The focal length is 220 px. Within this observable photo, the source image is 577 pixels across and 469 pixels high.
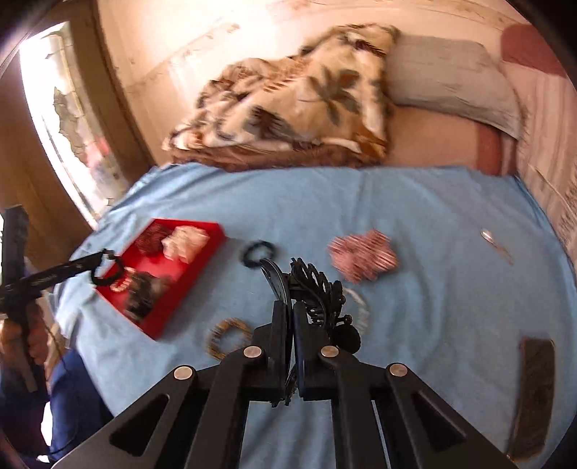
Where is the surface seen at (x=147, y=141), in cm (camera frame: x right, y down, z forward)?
(-89.8, -61.2, 112.9)

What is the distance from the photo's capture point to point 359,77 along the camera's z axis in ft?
1.268

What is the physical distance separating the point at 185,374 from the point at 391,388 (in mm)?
70

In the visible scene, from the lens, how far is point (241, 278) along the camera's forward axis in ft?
1.092

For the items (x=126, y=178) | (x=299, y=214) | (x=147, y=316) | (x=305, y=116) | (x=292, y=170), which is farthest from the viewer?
(x=126, y=178)

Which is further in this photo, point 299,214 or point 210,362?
point 299,214

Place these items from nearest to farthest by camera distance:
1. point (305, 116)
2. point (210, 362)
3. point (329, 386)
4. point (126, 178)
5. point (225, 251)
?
1. point (329, 386)
2. point (210, 362)
3. point (225, 251)
4. point (305, 116)
5. point (126, 178)

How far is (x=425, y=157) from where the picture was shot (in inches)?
18.17

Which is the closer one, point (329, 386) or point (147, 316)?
point (329, 386)

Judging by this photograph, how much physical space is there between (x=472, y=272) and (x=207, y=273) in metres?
0.419

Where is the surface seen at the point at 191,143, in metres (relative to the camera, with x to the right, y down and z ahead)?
(-0.325, -0.311, 0.655)

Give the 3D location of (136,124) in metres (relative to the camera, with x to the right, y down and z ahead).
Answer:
(-0.939, -0.709, 1.027)

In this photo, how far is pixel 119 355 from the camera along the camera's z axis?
9.60 inches

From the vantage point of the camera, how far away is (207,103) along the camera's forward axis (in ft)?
2.525

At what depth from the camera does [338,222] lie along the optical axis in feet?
1.235

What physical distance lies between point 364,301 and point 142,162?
57.19 inches

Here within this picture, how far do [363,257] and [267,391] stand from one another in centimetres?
24.3

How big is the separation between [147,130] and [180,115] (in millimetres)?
309

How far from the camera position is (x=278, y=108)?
485 mm

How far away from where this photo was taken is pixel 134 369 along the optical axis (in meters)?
0.225

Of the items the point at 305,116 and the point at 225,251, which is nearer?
the point at 225,251

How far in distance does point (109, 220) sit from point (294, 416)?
87.5cm

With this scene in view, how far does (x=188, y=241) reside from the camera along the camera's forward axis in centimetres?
36.9
